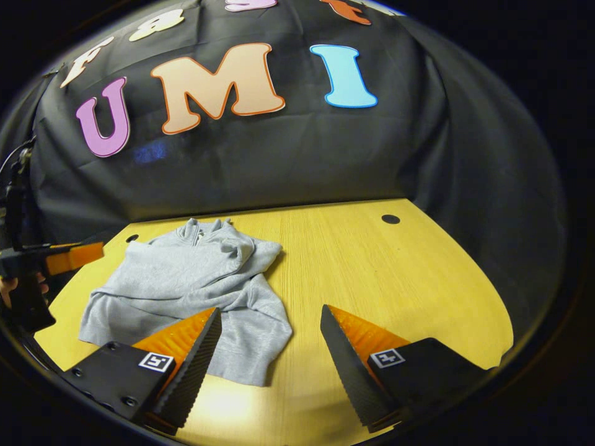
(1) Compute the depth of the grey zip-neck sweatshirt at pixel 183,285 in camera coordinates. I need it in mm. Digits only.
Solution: 310
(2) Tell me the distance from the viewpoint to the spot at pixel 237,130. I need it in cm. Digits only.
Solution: 50.4
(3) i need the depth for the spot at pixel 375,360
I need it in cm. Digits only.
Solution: 6.6
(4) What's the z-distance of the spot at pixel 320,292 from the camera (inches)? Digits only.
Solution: 12.8
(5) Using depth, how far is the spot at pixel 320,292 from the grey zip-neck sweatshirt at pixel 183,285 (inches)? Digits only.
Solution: 10.0
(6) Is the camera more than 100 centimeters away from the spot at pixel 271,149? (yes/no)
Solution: no
